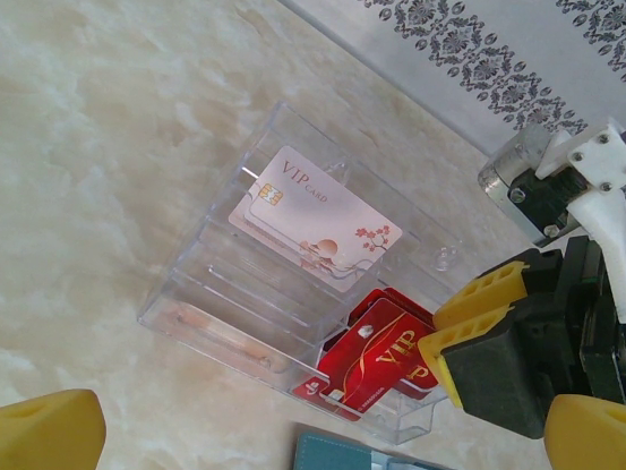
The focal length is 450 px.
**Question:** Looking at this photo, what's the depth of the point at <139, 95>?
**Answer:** 308 millimetres

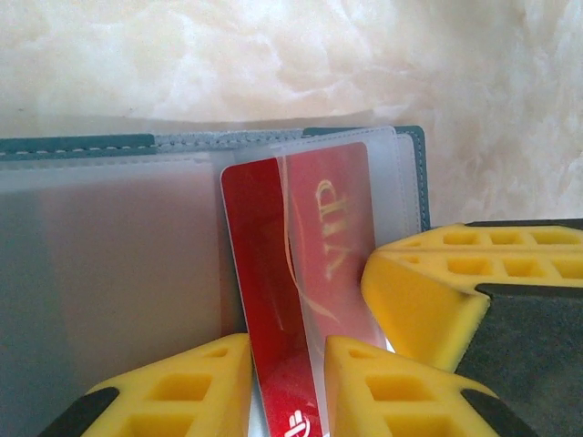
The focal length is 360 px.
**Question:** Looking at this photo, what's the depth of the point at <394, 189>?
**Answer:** 125 millimetres

